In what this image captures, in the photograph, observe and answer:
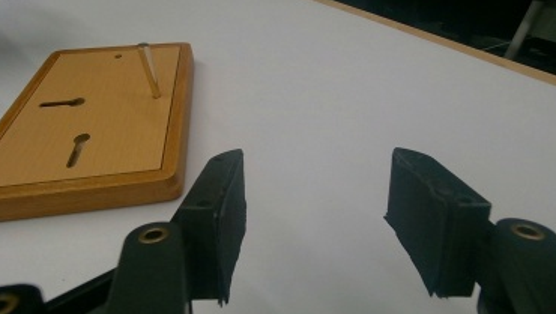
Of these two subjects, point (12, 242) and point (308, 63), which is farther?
point (308, 63)

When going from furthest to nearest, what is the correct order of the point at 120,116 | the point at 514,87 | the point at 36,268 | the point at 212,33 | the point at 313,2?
the point at 313,2
the point at 212,33
the point at 514,87
the point at 120,116
the point at 36,268

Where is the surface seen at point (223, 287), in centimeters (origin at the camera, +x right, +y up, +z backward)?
(-1.2, -2.9, -7.5)

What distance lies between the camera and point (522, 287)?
51 mm

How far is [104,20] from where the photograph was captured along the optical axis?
0.388 meters

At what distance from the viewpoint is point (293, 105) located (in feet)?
0.900

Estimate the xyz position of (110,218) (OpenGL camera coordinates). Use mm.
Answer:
(-98, -36, -194)

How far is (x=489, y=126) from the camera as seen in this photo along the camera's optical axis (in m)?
0.257

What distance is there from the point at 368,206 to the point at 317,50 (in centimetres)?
20.4

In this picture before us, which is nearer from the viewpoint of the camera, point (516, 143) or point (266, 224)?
point (266, 224)

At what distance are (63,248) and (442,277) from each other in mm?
188

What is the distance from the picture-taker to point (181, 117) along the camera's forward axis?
0.738 ft

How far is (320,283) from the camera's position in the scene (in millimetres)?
168

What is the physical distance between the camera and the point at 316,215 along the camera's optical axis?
0.197m

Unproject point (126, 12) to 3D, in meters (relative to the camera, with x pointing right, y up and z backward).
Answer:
(-0.186, 0.178, -0.403)

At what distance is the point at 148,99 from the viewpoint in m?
0.239

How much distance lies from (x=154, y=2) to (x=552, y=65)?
1.719 metres

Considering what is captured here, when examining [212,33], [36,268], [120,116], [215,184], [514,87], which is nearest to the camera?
[215,184]

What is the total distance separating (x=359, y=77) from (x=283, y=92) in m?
0.078

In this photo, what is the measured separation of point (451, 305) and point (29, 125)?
0.899 feet

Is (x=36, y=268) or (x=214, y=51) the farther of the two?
(x=214, y=51)

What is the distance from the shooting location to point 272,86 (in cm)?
29.4
